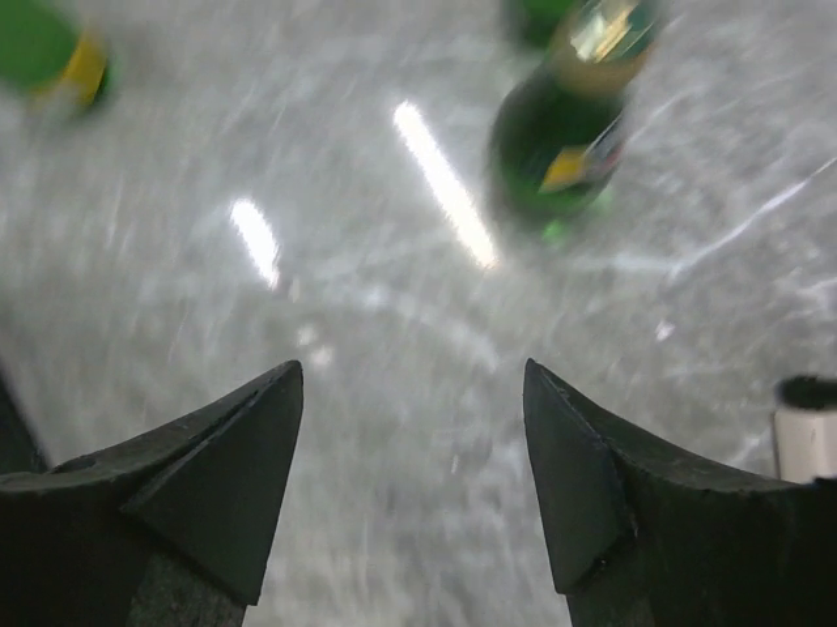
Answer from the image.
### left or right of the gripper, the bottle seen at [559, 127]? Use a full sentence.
Aligning the TCP with the bottle seen at [559, 127] requires a shift to the right.

